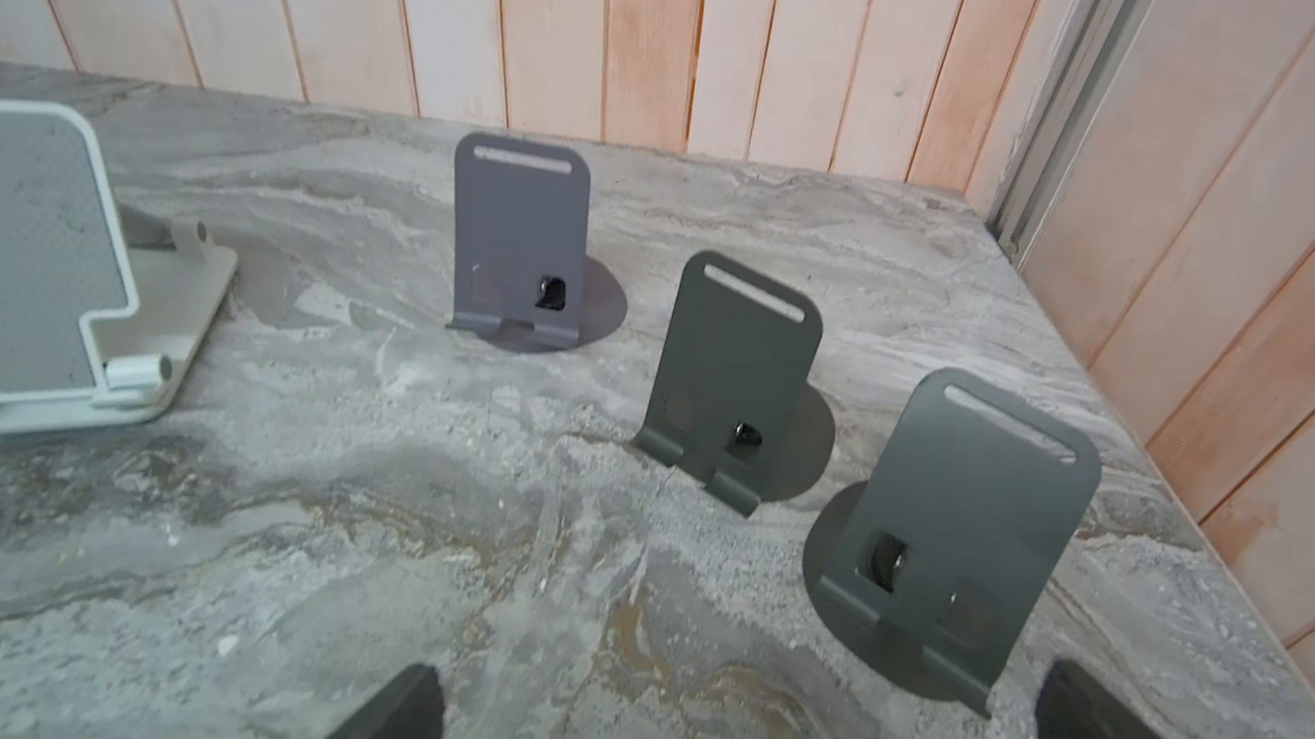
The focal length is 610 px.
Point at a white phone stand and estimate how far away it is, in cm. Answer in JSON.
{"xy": [80, 313], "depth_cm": 21.6}
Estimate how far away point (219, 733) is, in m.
0.17
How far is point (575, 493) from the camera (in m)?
0.25
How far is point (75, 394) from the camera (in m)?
0.22
